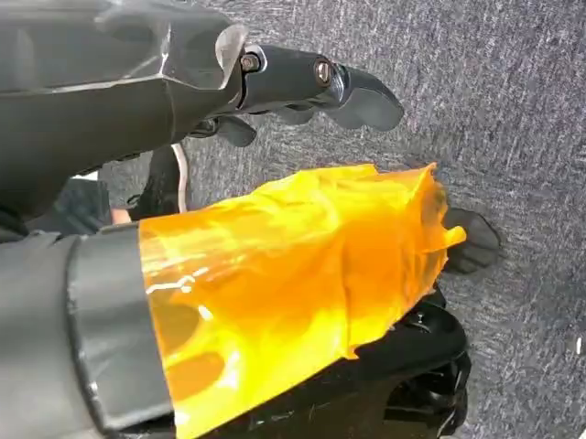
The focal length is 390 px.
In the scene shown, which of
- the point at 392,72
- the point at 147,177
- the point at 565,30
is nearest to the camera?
the point at 565,30

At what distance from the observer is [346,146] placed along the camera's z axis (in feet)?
2.219

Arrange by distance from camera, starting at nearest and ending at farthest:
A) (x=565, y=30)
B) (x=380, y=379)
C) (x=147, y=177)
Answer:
1. (x=380, y=379)
2. (x=565, y=30)
3. (x=147, y=177)

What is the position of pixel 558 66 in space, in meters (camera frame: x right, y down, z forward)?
(0.343, -0.198, 0.494)

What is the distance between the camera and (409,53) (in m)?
0.596

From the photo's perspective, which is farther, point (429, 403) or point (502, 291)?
point (502, 291)

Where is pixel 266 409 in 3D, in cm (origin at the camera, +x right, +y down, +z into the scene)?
(-1.1, 8.1, 16.6)

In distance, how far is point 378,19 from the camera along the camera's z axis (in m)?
0.614

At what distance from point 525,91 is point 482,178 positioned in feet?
0.418

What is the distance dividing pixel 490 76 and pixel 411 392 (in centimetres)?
48.0

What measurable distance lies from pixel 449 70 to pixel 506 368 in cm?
45.6

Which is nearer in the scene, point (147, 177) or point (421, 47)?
point (421, 47)

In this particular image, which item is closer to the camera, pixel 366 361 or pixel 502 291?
pixel 366 361

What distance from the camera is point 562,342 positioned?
0.538 metres

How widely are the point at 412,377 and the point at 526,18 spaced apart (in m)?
0.519

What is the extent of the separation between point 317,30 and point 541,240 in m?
0.488

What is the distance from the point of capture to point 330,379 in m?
0.184

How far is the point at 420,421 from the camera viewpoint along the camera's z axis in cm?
22.0

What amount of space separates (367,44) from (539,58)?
249 millimetres

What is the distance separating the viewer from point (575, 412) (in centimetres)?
54.3

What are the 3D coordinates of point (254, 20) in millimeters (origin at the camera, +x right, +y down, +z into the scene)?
(-73, -374, 737)

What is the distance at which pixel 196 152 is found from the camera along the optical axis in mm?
876

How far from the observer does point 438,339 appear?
0.775 ft
